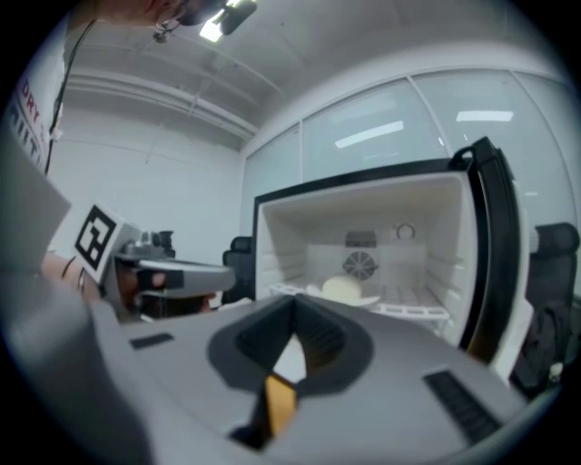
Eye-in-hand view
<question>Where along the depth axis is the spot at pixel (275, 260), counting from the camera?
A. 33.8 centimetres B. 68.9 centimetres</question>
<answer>A</answer>
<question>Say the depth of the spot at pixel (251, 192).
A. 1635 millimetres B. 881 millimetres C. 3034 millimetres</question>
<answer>A</answer>
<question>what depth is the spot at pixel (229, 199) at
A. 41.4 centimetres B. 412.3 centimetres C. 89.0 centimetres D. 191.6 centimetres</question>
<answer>D</answer>
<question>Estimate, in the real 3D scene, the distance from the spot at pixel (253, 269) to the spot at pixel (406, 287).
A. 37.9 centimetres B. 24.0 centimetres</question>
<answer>A</answer>
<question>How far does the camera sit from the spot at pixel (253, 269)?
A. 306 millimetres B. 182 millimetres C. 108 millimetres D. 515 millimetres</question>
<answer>A</answer>
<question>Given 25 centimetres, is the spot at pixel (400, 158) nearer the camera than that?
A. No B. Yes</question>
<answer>A</answer>
